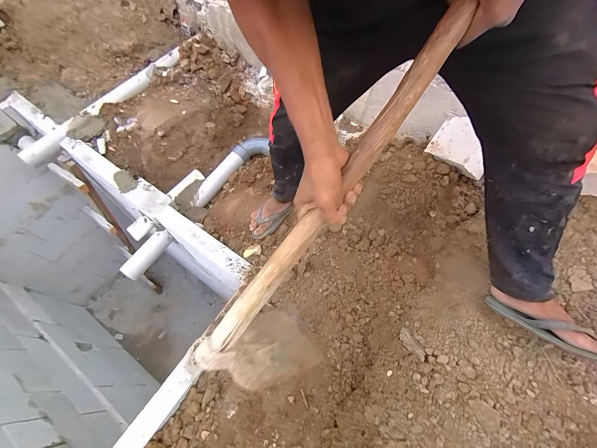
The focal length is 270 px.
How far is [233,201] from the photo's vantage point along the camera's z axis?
1.191 meters

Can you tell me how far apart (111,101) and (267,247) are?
1118 millimetres

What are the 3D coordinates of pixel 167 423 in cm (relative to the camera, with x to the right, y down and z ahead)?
(-36.7, 56.1, 76.8)

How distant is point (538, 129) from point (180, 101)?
4.691ft

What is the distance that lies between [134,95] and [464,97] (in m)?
1.510

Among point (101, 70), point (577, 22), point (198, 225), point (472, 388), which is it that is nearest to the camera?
point (577, 22)

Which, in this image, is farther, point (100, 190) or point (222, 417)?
point (100, 190)

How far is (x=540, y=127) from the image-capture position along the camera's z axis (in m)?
0.434

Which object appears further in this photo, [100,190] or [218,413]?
[100,190]

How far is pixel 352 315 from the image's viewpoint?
0.849 m

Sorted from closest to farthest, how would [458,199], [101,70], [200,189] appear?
[458,199] < [200,189] < [101,70]

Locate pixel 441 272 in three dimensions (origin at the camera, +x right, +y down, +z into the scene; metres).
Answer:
(0.418, 0.143, 0.799)

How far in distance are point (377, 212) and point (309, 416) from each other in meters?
0.629

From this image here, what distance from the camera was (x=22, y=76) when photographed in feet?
4.840

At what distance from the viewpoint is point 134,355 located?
2.102m

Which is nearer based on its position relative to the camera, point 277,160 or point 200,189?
point 277,160

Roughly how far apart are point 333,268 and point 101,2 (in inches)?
77.95

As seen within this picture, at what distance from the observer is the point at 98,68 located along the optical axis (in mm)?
1486

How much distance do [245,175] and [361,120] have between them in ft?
1.943

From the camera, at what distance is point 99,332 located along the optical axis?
6.588 ft

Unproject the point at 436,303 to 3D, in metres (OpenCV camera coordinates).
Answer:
(0.375, 0.218, 0.748)

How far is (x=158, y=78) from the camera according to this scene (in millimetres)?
1426

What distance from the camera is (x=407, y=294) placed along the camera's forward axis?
784 millimetres
